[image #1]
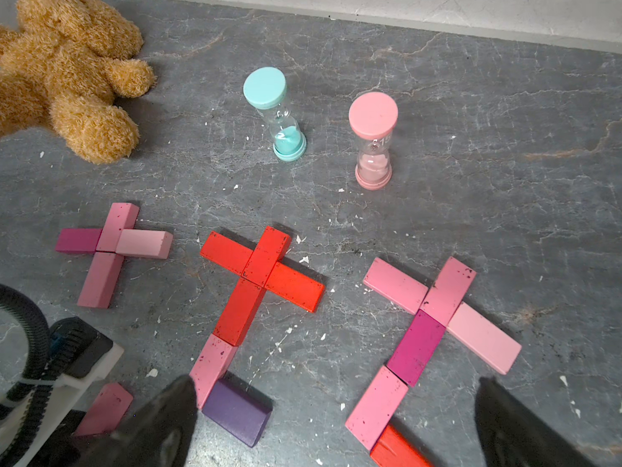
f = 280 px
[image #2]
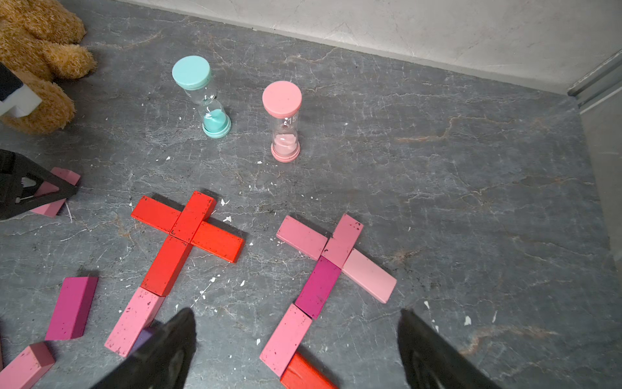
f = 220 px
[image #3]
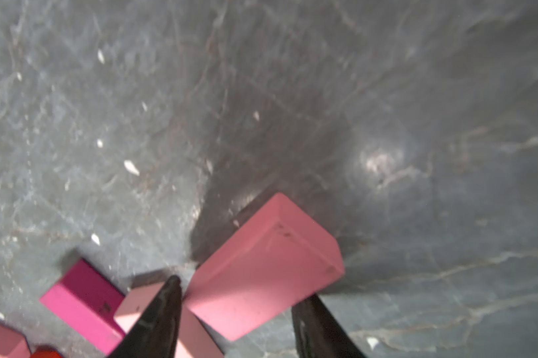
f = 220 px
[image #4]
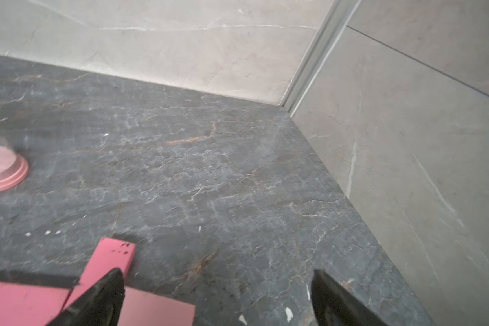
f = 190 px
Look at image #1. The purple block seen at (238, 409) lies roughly 22.4 centimetres from the fingertips.
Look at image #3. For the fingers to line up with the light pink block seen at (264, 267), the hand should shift 0.8 centimetres to the right.
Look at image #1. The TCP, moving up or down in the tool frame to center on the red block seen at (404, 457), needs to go 18.2 centimetres down.
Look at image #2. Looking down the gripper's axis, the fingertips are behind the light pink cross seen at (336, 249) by 14.6 centimetres.
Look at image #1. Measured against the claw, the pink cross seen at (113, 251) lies left.
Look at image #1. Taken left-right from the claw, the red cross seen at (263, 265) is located 8.5 centimetres to the left.
